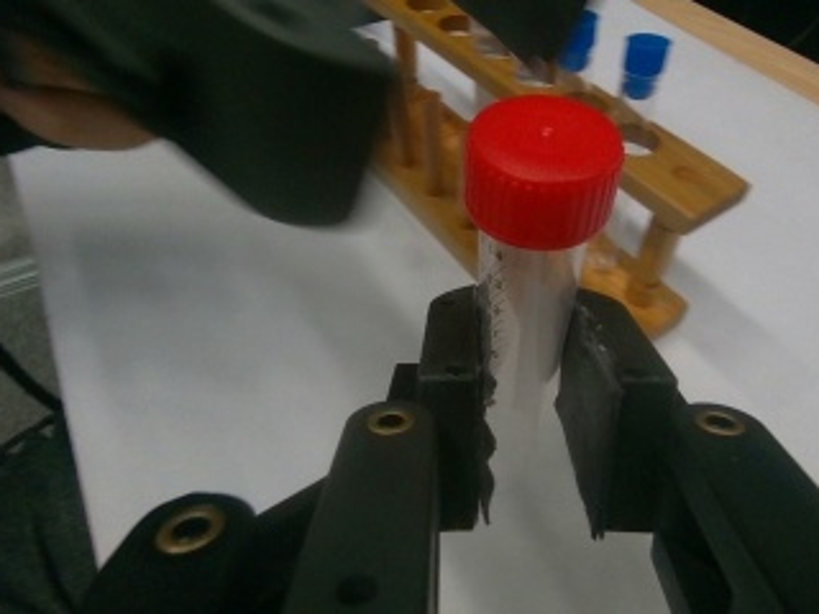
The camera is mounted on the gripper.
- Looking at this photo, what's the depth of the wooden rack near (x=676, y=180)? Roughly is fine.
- approximately 21 cm
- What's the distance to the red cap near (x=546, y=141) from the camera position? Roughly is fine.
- approximately 6 cm
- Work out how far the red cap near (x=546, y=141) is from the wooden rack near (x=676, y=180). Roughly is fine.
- approximately 17 cm
